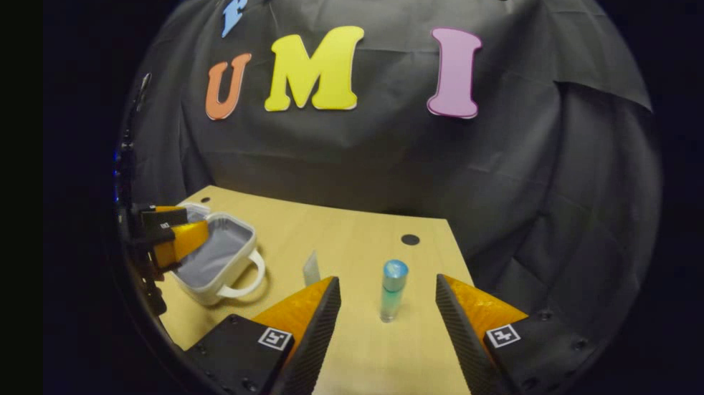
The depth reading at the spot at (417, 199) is 78.7 cm.
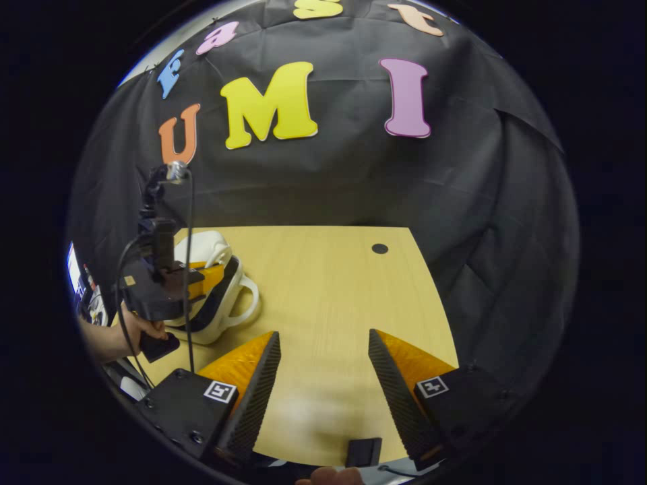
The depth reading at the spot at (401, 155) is 68.3 cm.
